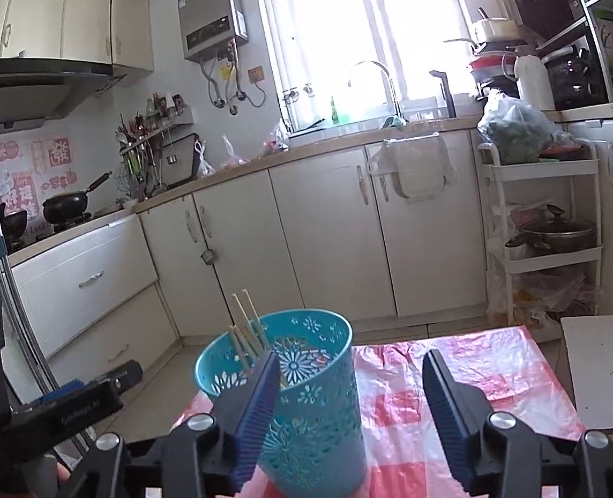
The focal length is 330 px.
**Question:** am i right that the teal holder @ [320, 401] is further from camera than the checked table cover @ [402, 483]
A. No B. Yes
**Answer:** A. No

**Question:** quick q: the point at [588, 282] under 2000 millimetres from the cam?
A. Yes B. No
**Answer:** A. Yes

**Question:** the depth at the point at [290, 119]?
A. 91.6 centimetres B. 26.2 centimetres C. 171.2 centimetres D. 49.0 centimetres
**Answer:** C. 171.2 centimetres

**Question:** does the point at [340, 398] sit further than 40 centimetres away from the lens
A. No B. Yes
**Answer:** A. No

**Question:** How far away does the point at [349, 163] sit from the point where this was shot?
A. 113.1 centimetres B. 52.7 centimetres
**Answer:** A. 113.1 centimetres

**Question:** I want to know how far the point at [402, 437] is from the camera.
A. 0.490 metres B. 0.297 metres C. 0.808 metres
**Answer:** B. 0.297 metres

